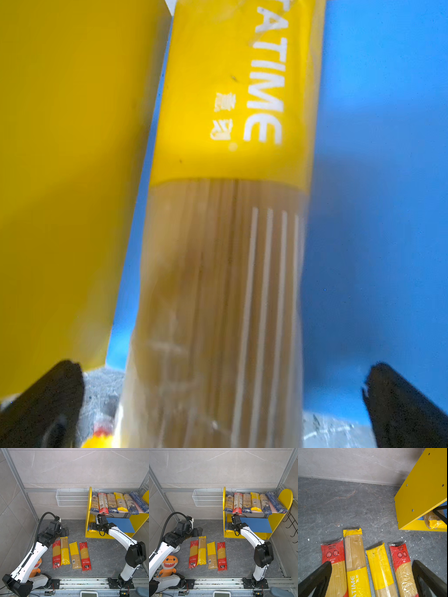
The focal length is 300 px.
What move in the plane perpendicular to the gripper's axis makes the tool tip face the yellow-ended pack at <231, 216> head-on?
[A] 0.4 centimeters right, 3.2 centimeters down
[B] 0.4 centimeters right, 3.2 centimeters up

[B] 0.4 centimeters right, 3.2 centimeters up

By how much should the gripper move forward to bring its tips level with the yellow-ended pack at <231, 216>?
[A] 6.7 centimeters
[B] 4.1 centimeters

[B] 4.1 centimeters

